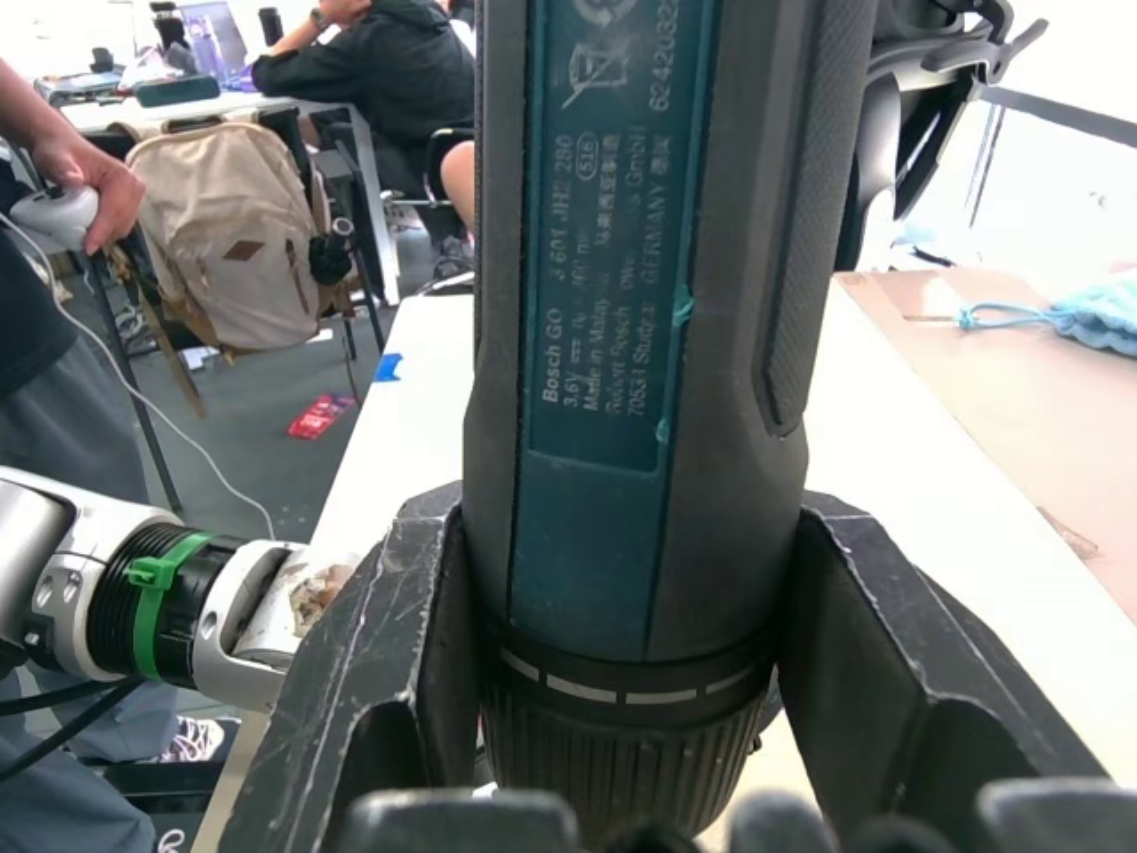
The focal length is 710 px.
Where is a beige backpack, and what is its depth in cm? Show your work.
Location: (226, 217)
Opposite edges: (218, 125), (251, 349)
Size in the image = sqrt((251 - 218)^2 + (349 - 125)^2) = 226 px
Physical size: about 39.0 cm
Distance from the camera = focal length * physical size / size in the image = 710 * 39.0 / 226 = 122.5 cm
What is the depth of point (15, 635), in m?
0.241
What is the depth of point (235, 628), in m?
0.237
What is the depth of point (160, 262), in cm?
118.2
